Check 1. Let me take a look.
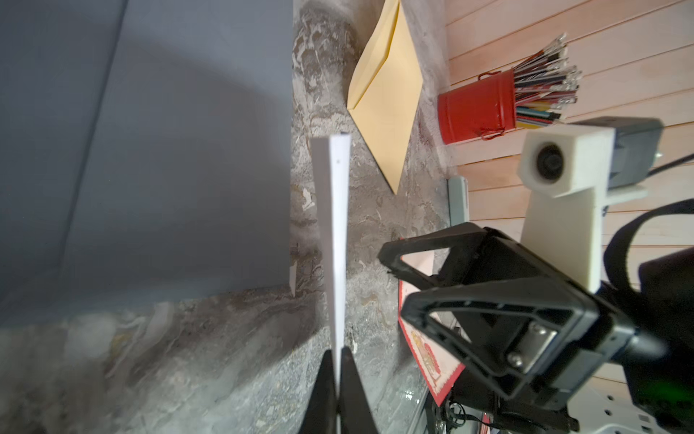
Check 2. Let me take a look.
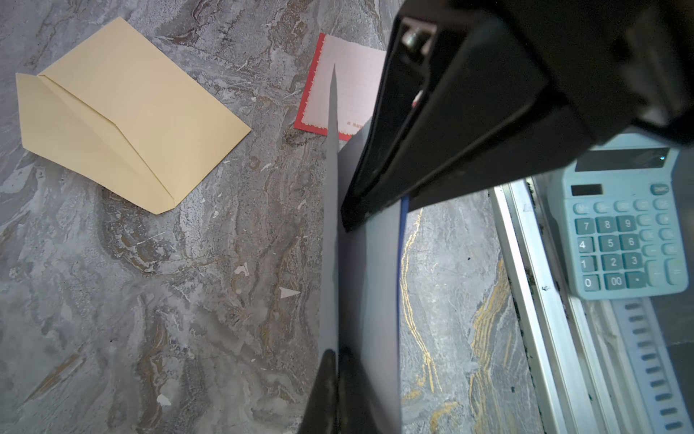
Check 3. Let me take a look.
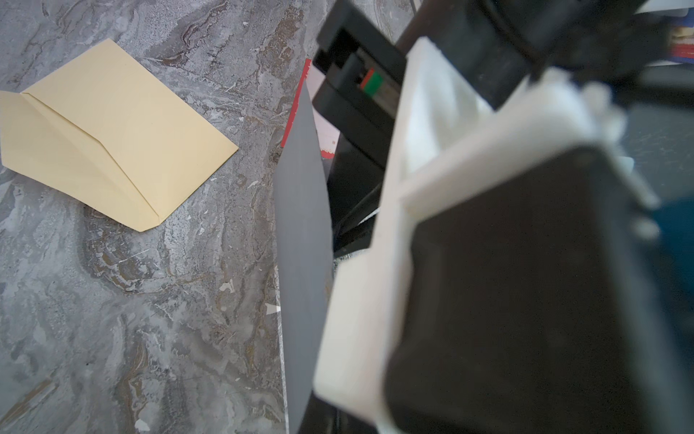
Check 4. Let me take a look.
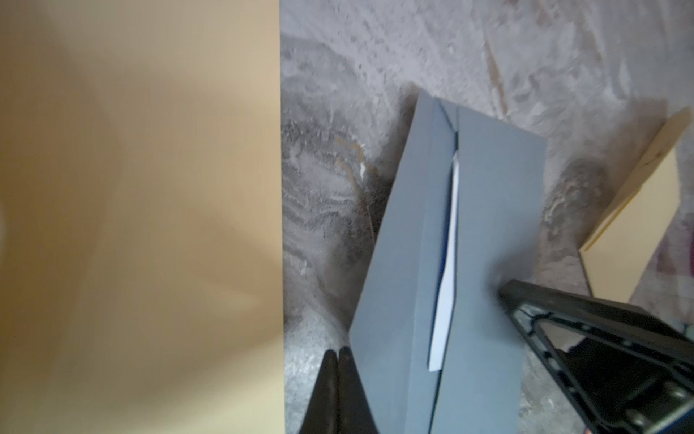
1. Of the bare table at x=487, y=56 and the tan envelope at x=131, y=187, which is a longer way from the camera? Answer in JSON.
{"estimate": "bare table"}
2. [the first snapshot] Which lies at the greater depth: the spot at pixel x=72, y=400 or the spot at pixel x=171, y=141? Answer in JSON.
{"estimate": "spot at pixel x=171, y=141"}
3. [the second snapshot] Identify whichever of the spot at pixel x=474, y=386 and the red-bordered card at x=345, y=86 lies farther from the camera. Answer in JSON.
{"estimate": "red-bordered card at x=345, y=86"}
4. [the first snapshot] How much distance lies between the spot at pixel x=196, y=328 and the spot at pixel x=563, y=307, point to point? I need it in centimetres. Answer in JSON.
{"estimate_cm": 16.7}
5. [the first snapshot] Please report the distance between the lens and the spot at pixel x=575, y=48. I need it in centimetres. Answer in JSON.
{"estimate_cm": 46.7}
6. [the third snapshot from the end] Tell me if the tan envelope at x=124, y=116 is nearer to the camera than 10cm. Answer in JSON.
{"estimate": false}
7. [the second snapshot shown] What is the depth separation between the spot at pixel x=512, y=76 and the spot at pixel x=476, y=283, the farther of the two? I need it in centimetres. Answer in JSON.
{"estimate_cm": 18.9}
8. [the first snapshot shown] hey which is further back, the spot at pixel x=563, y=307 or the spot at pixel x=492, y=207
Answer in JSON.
{"estimate": "spot at pixel x=492, y=207"}
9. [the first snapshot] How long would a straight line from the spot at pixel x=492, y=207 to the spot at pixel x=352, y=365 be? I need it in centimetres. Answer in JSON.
{"estimate_cm": 63.8}
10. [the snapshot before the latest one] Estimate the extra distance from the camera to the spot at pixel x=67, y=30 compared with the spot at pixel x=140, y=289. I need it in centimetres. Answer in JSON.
{"estimate_cm": 7.0}
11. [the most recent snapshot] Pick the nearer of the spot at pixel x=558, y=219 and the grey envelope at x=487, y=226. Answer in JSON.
{"estimate": "grey envelope at x=487, y=226"}
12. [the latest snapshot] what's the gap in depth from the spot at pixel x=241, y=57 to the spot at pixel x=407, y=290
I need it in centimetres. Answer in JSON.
{"estimate_cm": 3.7}
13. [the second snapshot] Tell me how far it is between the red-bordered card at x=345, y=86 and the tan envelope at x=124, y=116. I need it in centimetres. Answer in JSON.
{"estimate_cm": 24.3}
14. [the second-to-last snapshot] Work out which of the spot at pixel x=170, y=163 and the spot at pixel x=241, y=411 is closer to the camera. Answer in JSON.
{"estimate": "spot at pixel x=241, y=411"}
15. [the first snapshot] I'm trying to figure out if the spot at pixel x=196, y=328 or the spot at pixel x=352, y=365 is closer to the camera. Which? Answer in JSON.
{"estimate": "spot at pixel x=352, y=365"}
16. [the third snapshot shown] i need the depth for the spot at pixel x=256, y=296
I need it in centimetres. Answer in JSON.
{"estimate_cm": 23.3}
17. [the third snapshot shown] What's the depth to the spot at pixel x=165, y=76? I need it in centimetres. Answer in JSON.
{"estimate_cm": 29.0}
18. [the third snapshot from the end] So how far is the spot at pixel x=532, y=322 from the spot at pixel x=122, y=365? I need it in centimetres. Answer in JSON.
{"estimate_cm": 37.7}
